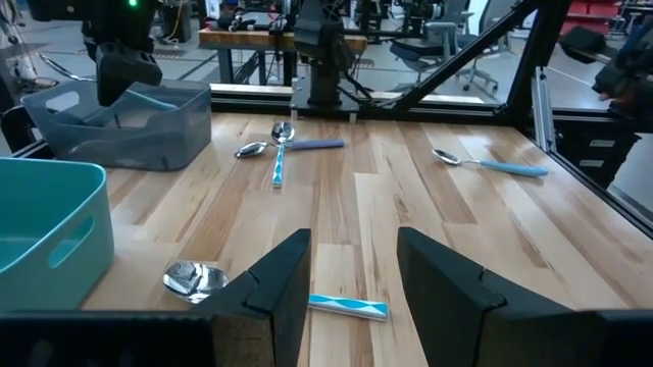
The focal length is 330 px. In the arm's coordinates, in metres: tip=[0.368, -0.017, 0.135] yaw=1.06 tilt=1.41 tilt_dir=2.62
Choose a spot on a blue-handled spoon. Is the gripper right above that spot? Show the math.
Blue-handled spoon: at (346, 307)
Spot straight below the gripper: below the picture
Gap right in the picture: about 0.010 m
Gap up in the picture: about 0.090 m
Picture right, in the arm's axes = (cos(yaw), sin(yaw)) = (cos(1.06), sin(1.06)) = (0.489, 0.872)
Picture up, in the arm's axes = (-sin(yaw), cos(yaw)) = (-0.872, 0.489)
Move = gap right * picture right + gap up * picture up = 0.010 * (0.489, 0.872) + 0.090 * (-0.872, 0.489) = (-0.074, 0.053) m
Target = tip + move = (0.368, -0.017) + (-0.074, 0.053) = (0.294, 0.036) m
Length of the move = sqrt((-0.074)^2 + 0.053^2) = 0.091 m
Lined up (within 0.02 m)? 0.091 >= 0.02, so no
